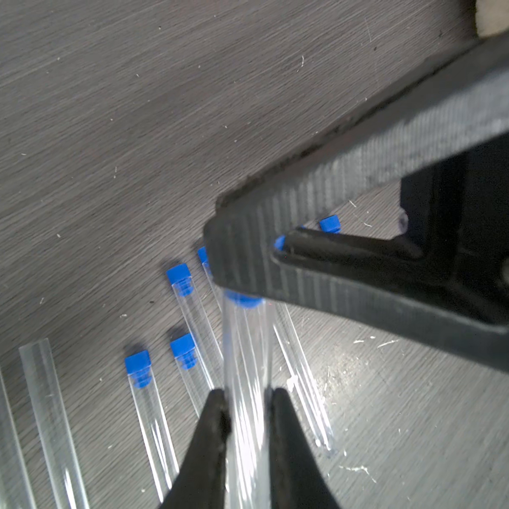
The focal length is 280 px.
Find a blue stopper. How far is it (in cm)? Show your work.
Pixel: (137, 363)
Edges: (135, 354), (144, 386)
Span in the image = sqrt((144 - 135)**2 + (386 - 354)**2) = 33 px
Real span ~ 2.1 cm
Depth = focal length * real span / span in the image = 280 * 2.1 / 33 = 17.8 cm
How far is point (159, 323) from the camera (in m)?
0.205
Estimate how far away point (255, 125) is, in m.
0.255
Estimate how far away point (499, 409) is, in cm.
25.1
